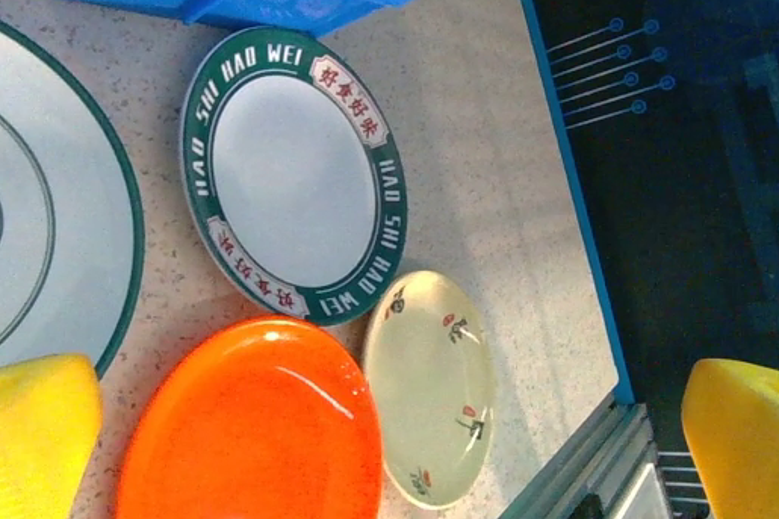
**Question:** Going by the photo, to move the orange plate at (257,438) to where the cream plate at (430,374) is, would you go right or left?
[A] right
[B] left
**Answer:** A

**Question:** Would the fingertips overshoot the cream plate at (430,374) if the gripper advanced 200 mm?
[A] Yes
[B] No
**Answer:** B

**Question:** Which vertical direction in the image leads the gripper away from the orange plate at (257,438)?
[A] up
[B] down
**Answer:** A

